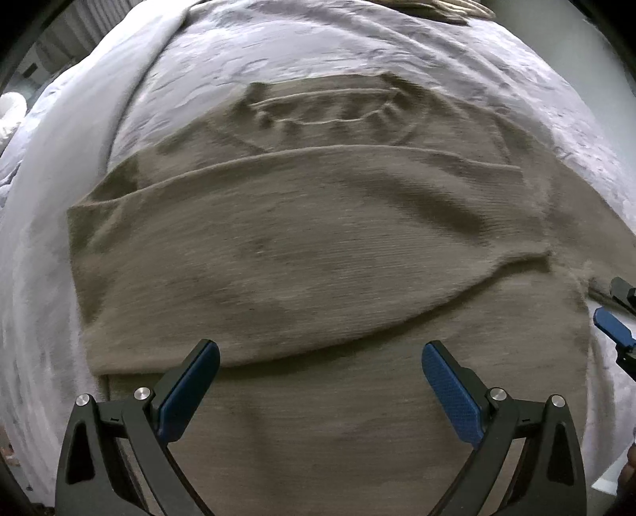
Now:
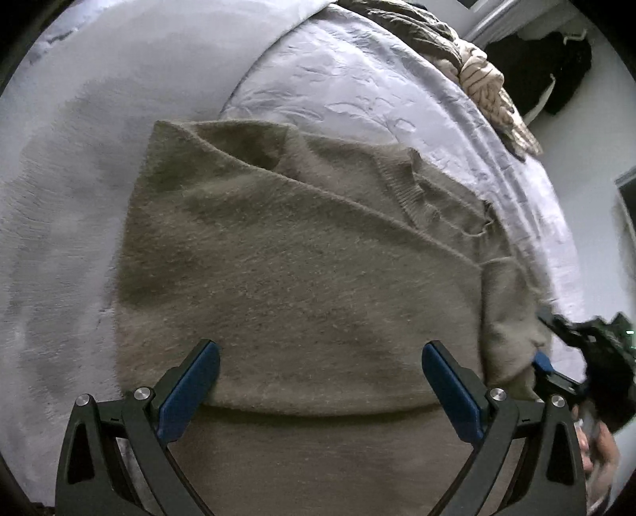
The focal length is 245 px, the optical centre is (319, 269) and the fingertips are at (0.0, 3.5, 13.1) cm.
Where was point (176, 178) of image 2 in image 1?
[85, 236]
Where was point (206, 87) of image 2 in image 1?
[90, 162]
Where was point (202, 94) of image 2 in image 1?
[90, 169]
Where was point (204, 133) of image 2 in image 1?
[95, 196]
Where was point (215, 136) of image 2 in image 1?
[102, 192]
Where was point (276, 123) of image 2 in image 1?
[134, 154]
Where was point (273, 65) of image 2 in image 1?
[137, 104]
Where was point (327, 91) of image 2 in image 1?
[177, 93]
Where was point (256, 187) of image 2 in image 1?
[123, 211]
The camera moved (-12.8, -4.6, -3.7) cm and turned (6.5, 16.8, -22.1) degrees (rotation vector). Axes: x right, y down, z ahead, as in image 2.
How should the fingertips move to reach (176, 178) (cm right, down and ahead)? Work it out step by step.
Same point in image 1: (85, 236)
Lens distortion: too large to triangulate
Estimated depth ≈ 12.4 cm
Right of the camera ≈ -8.8 cm
Down from the camera ≈ -5.6 cm
Offset = (right, down, depth) - fingertips = (-8.8, -5.6, 12.4) - (0.0, 3.5, 13.1) = (-8.8, -9.1, -0.7) cm
Is that point where the fingertips would close? no
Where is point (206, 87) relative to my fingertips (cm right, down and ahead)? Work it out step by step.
Same point in image 1: (90, 162)
Lens distortion: too large to triangulate
Estimated depth ≈ 13.5 cm
Right of the camera ≈ -8.8 cm
Down from the camera ≈ -14.1 cm
Offset = (right, down, depth) - fingertips = (-8.8, -14.1, 13.5) - (0.0, 3.5, 13.1) = (-8.8, -17.6, 0.4) cm
Is that point where the fingertips would close? no
